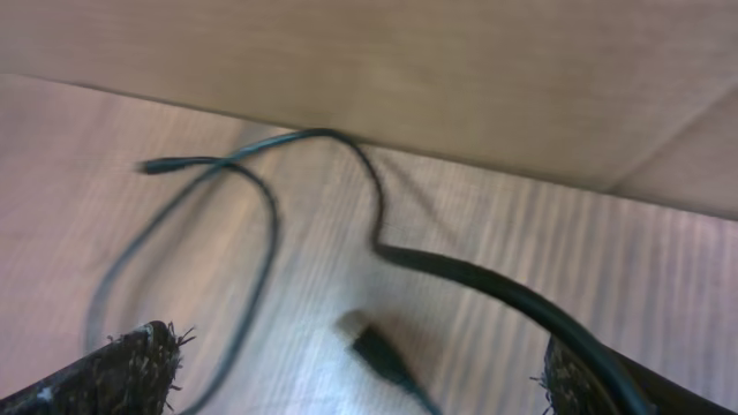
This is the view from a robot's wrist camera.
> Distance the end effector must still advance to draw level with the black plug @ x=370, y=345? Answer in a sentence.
The approach depth from the fingertips to the black plug @ x=370, y=345 is about 0.072m.
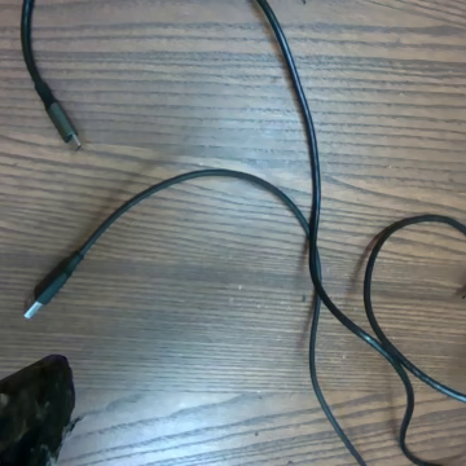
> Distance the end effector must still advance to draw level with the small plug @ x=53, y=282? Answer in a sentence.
The approach depth from the fingertips to the small plug @ x=53, y=282 is about 0.142m.
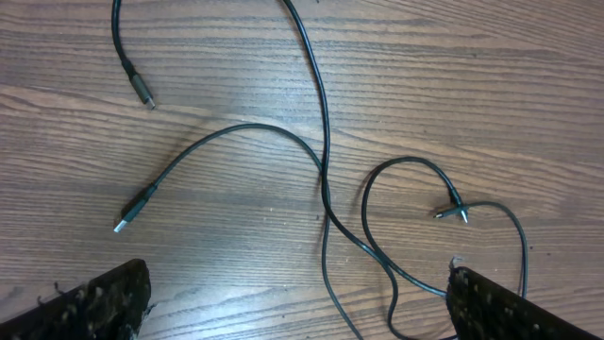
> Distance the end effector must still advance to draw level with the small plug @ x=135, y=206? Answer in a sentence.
The approach depth from the fingertips to the small plug @ x=135, y=206 is about 0.145m.
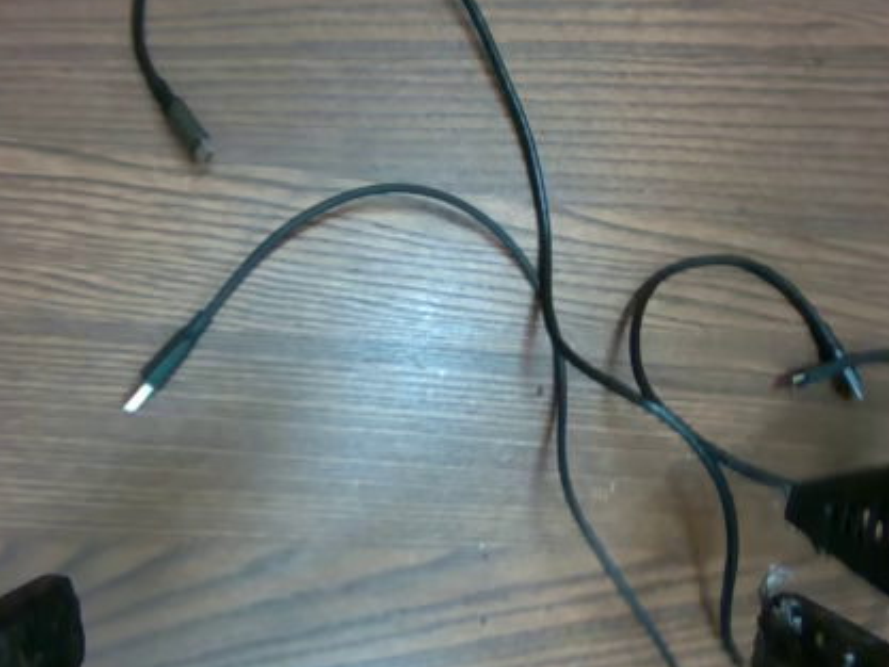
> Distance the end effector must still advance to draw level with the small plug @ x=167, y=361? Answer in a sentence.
The approach depth from the fingertips to the small plug @ x=167, y=361 is about 0.183m.
